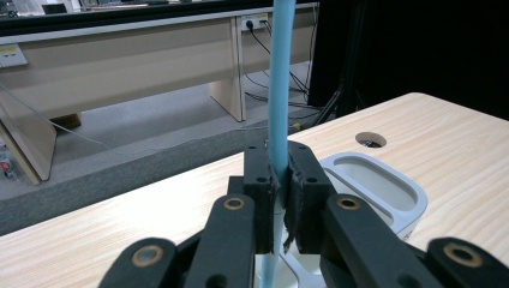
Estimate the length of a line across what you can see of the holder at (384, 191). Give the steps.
Actual size ≈ 7.6 cm
Opposite edges: (335, 154), (419, 219)
Apparent size = √((419 - 335)² + (219 - 154)²) = 106 px
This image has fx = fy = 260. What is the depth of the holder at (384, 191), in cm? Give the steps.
Distance = focal length · actual size / apparent size = 260 · 7.6 / 106 = 18.6 cm
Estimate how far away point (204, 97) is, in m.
2.253
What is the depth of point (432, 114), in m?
0.507
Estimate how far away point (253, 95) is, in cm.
217.0
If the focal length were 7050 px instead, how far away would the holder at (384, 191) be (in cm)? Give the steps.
Distance = focal length · actual size / apparent size = 7050 · 7.6 / 106 = 505.5 cm
